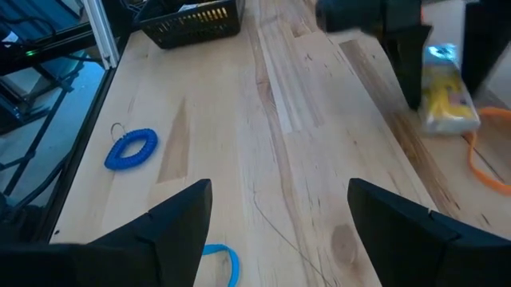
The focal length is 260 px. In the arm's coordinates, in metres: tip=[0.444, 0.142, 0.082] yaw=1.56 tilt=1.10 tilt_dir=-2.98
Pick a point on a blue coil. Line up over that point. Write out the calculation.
Blue coil: pixel (117, 163)
Spot straight below the gripper: (317, 252)
Offset right in the picture ≈ -0.184 m
Offset up in the picture ≈ 0.096 m
Picture right, in the arm's axes = (cos(yaw), sin(yaw)) = (cos(1.56), sin(1.56)) = (0.011, 1.000)
Picture up, in the arm's axes = (-sin(yaw), cos(yaw)) = (-1.000, 0.011)
Move = offset right * picture right + offset up * picture up = -0.184 * (0.011, 1.000) + 0.096 * (-1.000, 0.011) = (-0.098, -0.183) m
Target = tip + move = (0.444, 0.142) + (-0.098, -0.183) = (0.346, -0.041) m
Distance to move = sqrt((-0.098)^2 + (-0.183)^2) = 0.208 m
Lined up before moving (within 0.02 m)? 0.208 >= 0.02, so no
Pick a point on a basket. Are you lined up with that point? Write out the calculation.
Basket: pixel (176, 28)
Spot straight below the gripper: (317, 252)
Offset right in the picture ≈ -0.146 m
Offset up in the picture ≈ 0.299 m
Picture right, in the arm's axes = (cos(yaw), sin(yaw)) = (cos(1.56), sin(1.56)) = (0.011, 1.000)
Picture up, in the arm's axes = (-sin(yaw), cos(yaw)) = (-1.000, 0.011)
Move = offset right * picture right + offset up * picture up = -0.146 * (0.011, 1.000) + 0.299 * (-1.000, 0.011) = (-0.301, -0.143) m
Target = tip + move = (0.444, 0.142) + (-0.301, -0.143) = (0.143, -0.001) m
Distance to move = sqrt((-0.301)^2 + (-0.143)^2) = 0.333 m
Lined up (within 0.02 m)? 0.333 >= 0.02, so no
